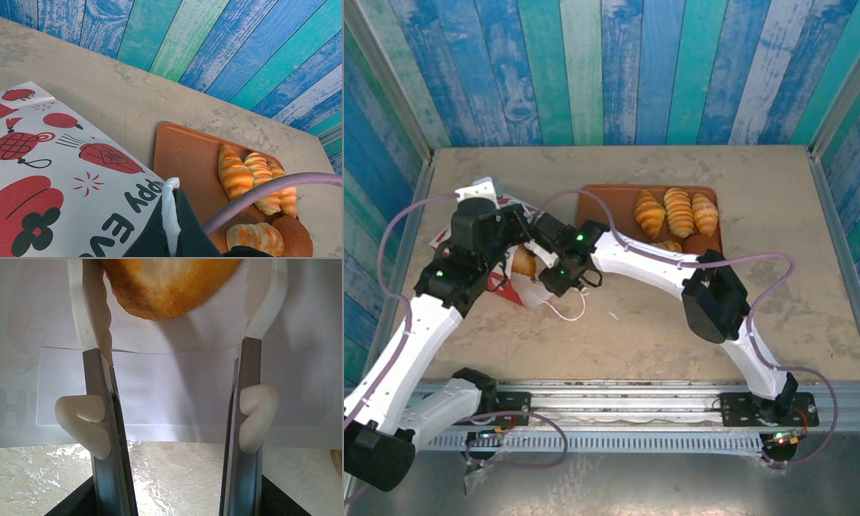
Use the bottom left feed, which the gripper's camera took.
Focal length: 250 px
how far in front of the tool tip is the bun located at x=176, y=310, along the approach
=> 2.5 in along the approach axis.
